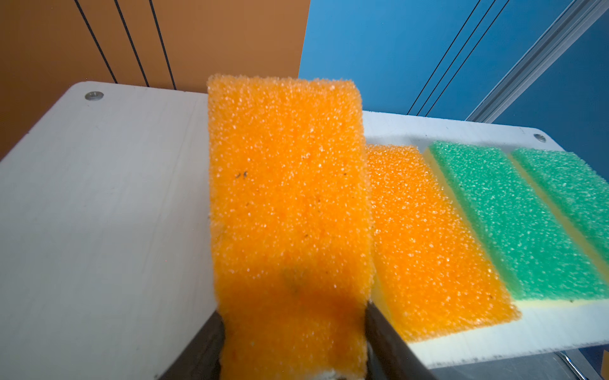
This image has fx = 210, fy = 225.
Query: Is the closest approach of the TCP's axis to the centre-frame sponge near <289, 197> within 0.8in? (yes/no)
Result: No.
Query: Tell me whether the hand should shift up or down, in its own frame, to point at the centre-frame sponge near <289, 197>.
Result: Up.
